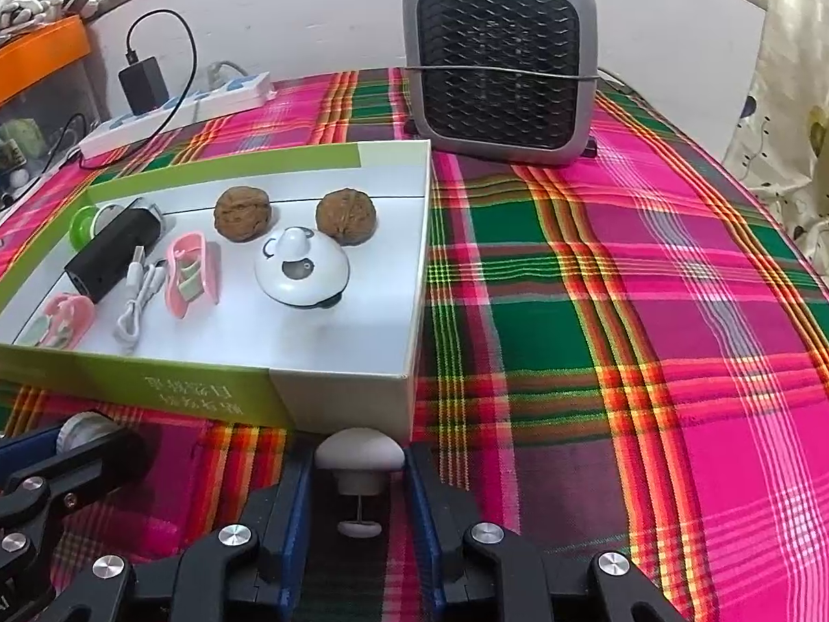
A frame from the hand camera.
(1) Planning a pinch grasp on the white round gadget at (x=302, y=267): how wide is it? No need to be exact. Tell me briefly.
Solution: 4cm
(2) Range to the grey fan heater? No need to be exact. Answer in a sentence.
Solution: It's 18cm away.
